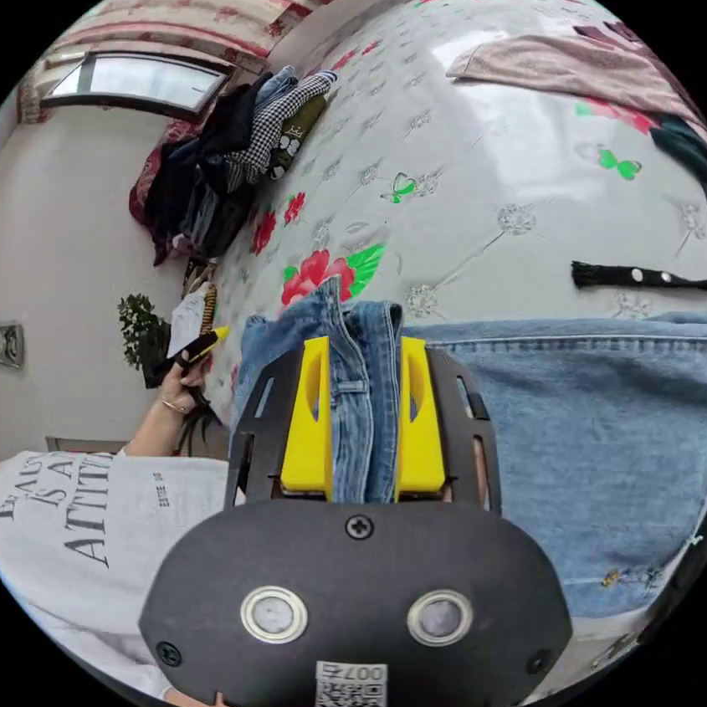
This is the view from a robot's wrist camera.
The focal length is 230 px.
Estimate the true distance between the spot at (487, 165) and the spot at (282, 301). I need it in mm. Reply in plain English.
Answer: About 349 millimetres, straight-line.
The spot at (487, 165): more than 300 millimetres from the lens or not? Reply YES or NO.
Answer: NO
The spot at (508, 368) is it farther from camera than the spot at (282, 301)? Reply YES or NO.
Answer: NO
